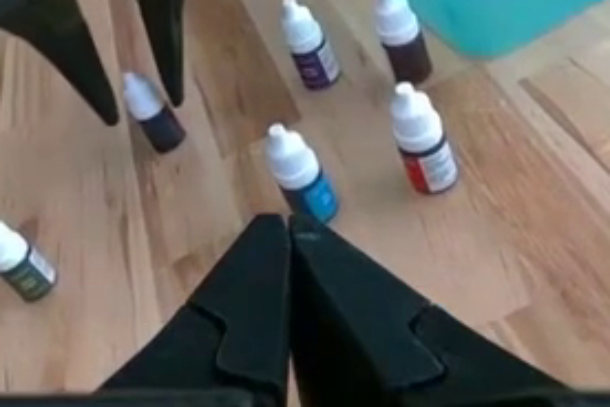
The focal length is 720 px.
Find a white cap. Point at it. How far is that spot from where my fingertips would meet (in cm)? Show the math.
Where the fingertips would meet: at (294, 241), depth ≈ 10.9 cm
White cap: at (292, 160), depth ≈ 27.3 cm
Forward = object depth - fingertip depth = 27.3 - 10.9 = 16.4 cm
Right of the fingertips ≈ 1.5 cm
Down from the fingertips ≈ -0.3 cm
Distance = sqrt(forward^2 + right^2 + down^2) = sqrt(16.4^2 + 1.5^2 + (-0.3)^2) = 16.5 cm
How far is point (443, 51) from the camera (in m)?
0.340
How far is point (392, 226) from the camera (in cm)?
27.8
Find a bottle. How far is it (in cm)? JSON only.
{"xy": [18, 262], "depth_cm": 31.5}
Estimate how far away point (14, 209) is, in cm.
38.8
